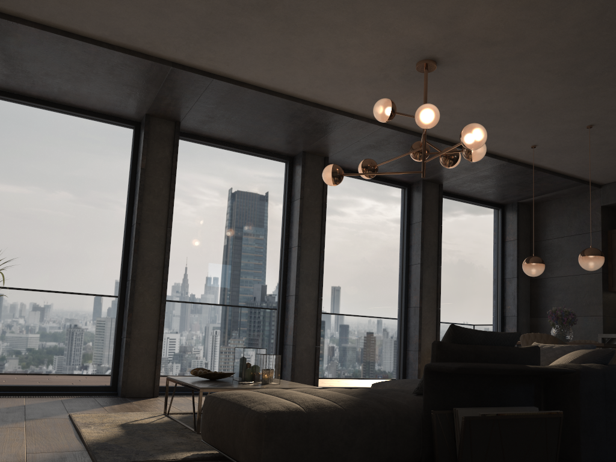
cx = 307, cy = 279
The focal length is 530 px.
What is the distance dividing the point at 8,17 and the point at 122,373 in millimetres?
3283

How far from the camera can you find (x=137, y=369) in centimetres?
550

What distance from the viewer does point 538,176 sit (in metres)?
7.13

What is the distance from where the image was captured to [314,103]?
5375 mm

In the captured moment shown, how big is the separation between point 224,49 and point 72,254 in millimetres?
2657

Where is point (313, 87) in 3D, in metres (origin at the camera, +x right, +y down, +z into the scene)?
(0.05, -1.83, 5.06)

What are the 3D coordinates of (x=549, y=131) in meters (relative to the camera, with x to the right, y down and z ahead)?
(2.63, -1.62, 5.79)

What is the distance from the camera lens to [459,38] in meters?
4.14

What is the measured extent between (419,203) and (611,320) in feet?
10.2

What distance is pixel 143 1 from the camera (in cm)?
388

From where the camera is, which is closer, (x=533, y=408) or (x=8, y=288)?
(x=533, y=408)

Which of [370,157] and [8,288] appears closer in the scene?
[8,288]

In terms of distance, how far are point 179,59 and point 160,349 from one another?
2860 millimetres

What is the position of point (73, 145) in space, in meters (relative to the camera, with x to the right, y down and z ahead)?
(-2.49, -1.42, 5.64)

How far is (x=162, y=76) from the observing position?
4.89 meters

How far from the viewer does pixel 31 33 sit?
169 inches

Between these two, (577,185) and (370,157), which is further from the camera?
(577,185)

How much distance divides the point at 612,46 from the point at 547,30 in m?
0.61

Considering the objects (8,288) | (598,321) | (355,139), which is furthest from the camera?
(598,321)

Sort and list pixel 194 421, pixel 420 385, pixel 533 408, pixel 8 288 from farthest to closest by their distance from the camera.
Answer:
1. pixel 8 288
2. pixel 194 421
3. pixel 420 385
4. pixel 533 408

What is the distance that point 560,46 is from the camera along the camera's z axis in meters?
4.19

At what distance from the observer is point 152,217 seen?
570 cm

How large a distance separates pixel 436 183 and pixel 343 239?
1680mm
